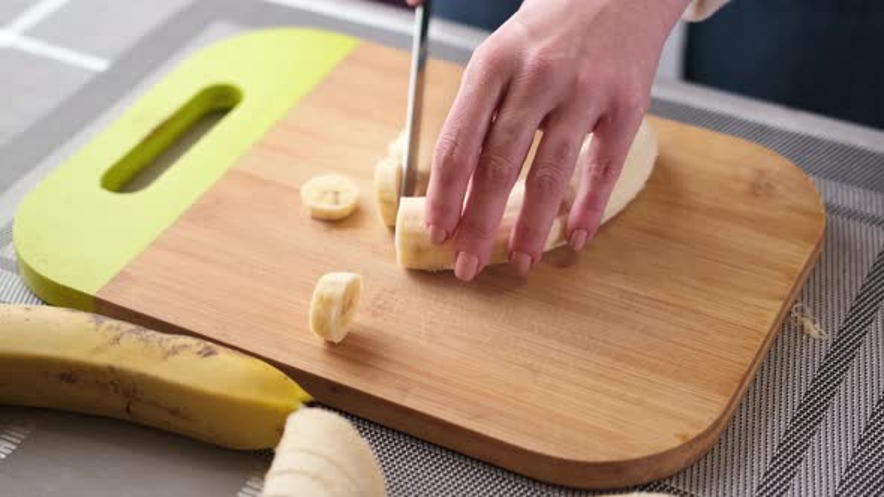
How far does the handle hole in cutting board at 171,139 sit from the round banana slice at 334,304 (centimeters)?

18.7 cm

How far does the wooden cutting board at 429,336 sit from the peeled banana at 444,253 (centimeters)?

4.2 cm

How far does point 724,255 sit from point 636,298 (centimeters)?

5.1 cm

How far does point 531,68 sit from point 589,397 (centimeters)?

13.4 cm

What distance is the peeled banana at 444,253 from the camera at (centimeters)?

76.0 cm

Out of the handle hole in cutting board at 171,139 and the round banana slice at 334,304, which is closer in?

The round banana slice

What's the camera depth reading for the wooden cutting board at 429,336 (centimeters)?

73.5 cm

